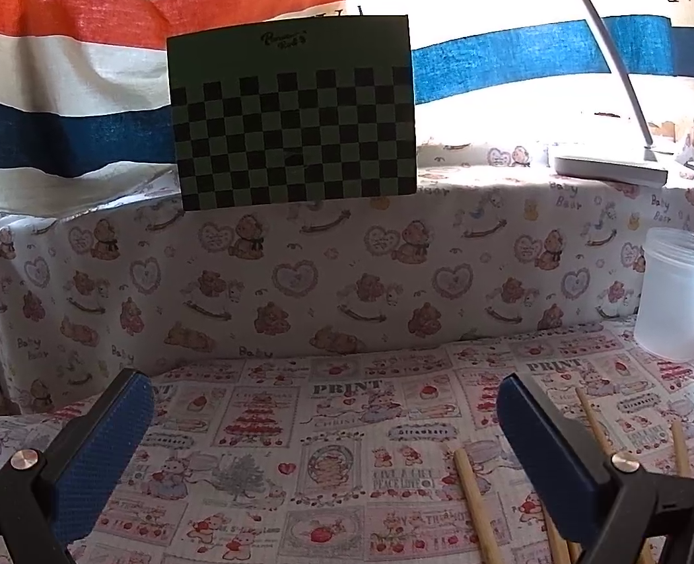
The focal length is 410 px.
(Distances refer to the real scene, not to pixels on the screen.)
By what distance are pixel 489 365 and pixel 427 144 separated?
9.09 inches

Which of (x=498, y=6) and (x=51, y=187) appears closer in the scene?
(x=51, y=187)

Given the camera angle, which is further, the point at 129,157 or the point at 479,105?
the point at 479,105

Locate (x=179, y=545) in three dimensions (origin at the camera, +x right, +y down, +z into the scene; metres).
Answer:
(-0.085, 0.141, 0.168)

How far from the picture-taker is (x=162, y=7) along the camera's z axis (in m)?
0.275

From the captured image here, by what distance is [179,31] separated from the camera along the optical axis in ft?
0.945

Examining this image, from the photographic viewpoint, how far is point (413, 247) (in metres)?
0.323

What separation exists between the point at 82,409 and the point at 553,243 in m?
0.439

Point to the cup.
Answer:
(681, 294)

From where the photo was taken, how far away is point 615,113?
356mm

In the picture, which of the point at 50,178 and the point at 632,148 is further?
the point at 632,148

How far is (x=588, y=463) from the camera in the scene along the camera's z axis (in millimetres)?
63

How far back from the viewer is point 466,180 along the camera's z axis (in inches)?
13.10

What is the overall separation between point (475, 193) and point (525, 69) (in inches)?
8.15

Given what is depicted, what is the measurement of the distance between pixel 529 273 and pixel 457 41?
253 millimetres

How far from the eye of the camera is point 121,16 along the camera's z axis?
9.95 inches

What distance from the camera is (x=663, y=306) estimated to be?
27.5 cm

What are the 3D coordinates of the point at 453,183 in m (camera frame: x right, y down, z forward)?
(0.089, -0.080, 0.321)
